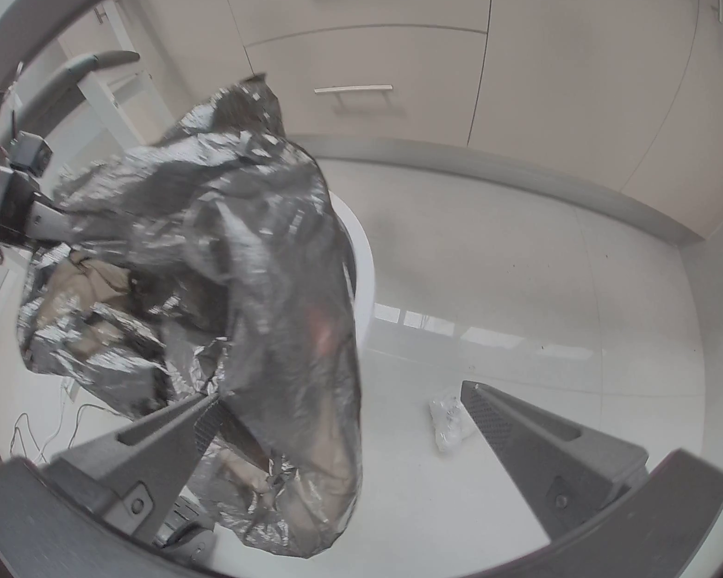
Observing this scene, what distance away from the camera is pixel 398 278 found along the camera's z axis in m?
0.43

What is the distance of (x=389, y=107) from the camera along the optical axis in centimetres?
38.5

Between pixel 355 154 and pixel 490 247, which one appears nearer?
pixel 490 247

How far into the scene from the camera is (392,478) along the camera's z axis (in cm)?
29.7

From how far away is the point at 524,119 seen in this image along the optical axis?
322 millimetres

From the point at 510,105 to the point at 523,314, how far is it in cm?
36.7

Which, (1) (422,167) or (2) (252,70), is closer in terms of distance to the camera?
(2) (252,70)

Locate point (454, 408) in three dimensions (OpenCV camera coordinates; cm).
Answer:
(12.4, 15.9, 29.6)

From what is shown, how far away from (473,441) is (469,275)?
0.903 feet

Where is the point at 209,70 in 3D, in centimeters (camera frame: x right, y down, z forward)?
(-34.3, -49.7, 34.8)

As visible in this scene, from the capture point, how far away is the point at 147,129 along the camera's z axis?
527 mm

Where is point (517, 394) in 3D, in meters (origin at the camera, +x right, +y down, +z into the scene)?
(0.247, 0.169, 0.331)

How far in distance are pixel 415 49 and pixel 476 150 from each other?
22.6cm

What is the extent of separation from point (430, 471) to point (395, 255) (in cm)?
36.4

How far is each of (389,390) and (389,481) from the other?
0.444 feet

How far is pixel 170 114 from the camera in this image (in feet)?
1.31

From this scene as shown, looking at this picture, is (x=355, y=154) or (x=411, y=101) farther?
(x=355, y=154)

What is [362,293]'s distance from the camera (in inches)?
6.07

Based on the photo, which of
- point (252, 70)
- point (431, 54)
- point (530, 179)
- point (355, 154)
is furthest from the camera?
point (355, 154)

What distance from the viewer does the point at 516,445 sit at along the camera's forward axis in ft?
0.20

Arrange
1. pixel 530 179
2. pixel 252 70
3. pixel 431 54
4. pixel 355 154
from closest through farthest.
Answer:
pixel 431 54 → pixel 252 70 → pixel 530 179 → pixel 355 154

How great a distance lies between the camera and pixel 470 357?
0.36m

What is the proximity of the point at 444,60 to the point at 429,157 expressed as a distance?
0.831ft
